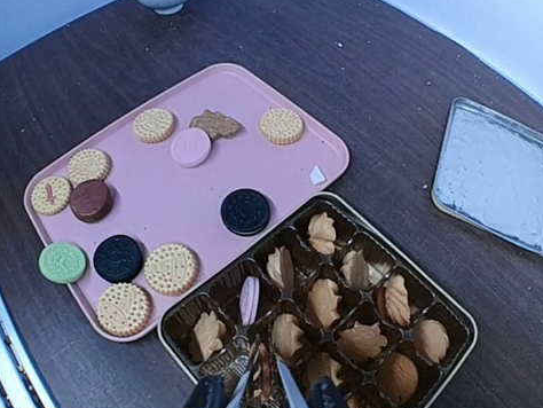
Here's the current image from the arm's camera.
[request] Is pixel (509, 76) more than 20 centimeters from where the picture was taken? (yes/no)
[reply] Yes.
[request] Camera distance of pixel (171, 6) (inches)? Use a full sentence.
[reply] The camera is separated from pixel (171, 6) by 20.8 inches.
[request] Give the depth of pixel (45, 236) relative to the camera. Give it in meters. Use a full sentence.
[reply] From the viewpoint of this photo, pixel (45, 236) is 0.341 meters away.
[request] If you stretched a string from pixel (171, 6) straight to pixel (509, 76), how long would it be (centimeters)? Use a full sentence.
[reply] Going straight from pixel (171, 6) to pixel (509, 76) covers 54.8 centimeters.
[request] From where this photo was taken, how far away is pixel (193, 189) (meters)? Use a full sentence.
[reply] Pixel (193, 189) has a depth from the camera of 0.382 meters.
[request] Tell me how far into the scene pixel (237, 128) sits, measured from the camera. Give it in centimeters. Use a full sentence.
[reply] The depth of pixel (237, 128) is 41.2 centimeters.
